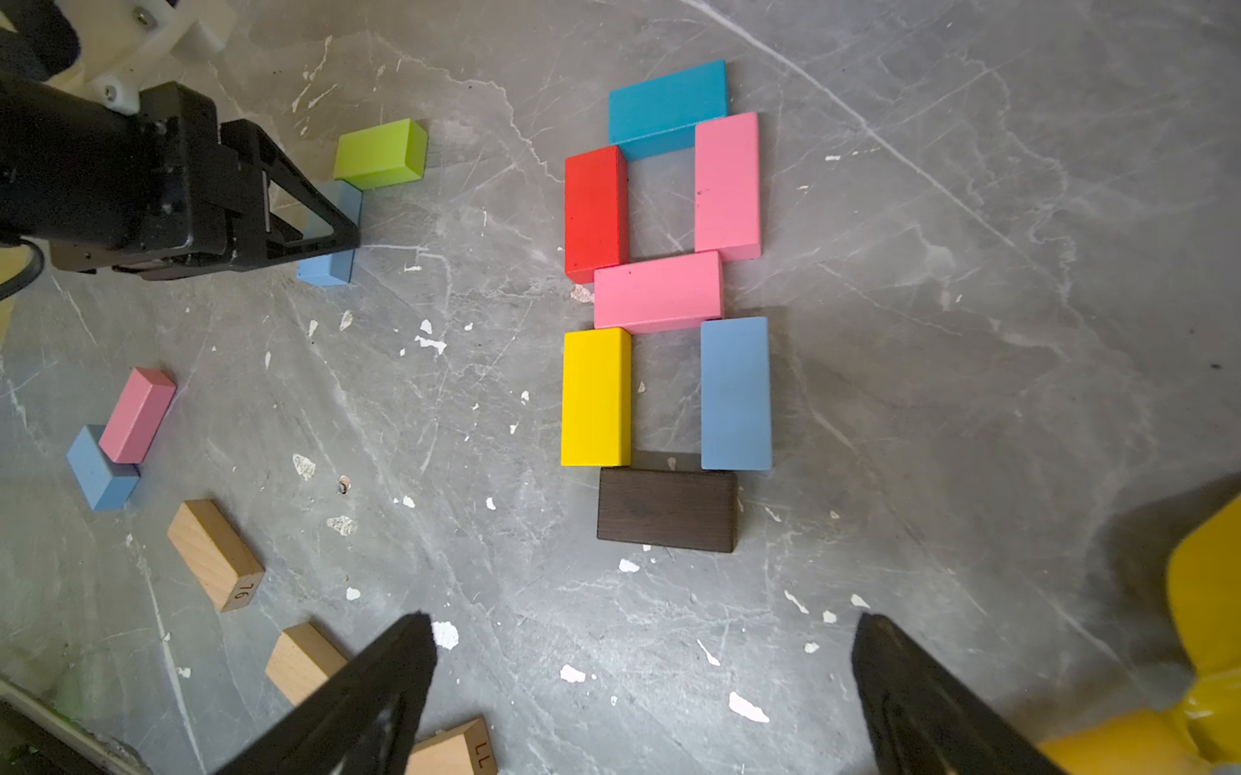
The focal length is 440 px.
Is the red block located at [596, 173] or the dark brown wooden block located at [657, 507] the nearer one?
the dark brown wooden block
Looking at this picture, how long is the red block located at [596, 173]?
2.3 inches
From this photo, how wide is the pink side block located at [726, 141]?
1.1 inches
How broad is the red block located at [596, 173]?
1.3 inches
